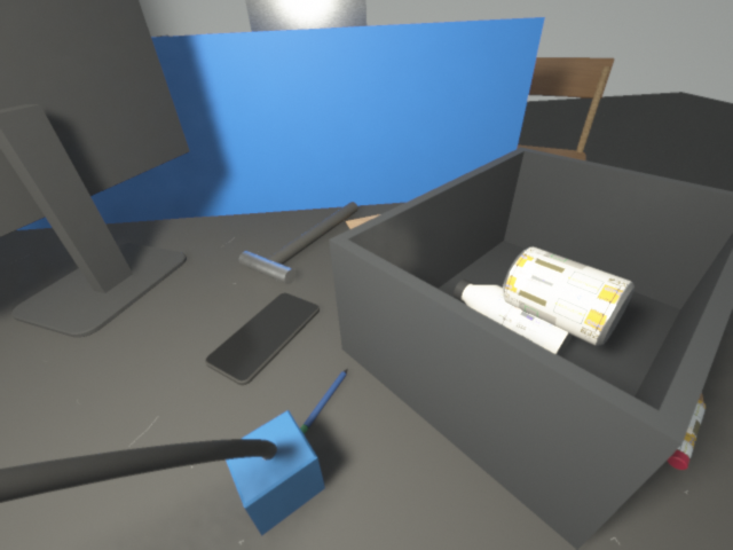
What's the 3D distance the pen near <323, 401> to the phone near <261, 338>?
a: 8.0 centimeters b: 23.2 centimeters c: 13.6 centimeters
c: 13.6 centimeters
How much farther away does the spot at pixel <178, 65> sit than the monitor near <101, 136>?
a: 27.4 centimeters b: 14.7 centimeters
a: 27.4 centimeters
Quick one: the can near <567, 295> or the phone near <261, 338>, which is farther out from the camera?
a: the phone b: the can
a: the phone
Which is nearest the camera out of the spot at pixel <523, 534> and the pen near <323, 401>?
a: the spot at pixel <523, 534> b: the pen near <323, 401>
a: the spot at pixel <523, 534>
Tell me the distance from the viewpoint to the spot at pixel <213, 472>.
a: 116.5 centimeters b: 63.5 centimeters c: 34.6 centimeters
c: 34.6 centimeters
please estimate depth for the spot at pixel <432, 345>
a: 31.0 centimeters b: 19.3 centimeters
a: 31.0 centimeters
